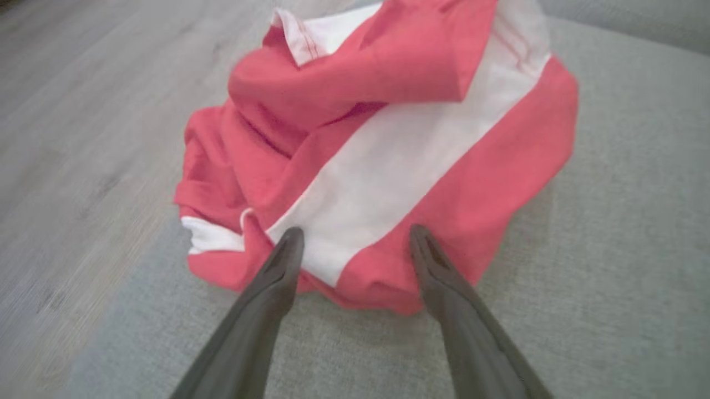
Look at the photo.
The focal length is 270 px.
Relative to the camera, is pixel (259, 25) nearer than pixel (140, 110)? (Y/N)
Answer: N
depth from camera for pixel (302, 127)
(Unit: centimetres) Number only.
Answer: 10.6
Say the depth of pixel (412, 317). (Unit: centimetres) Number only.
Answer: 11.0
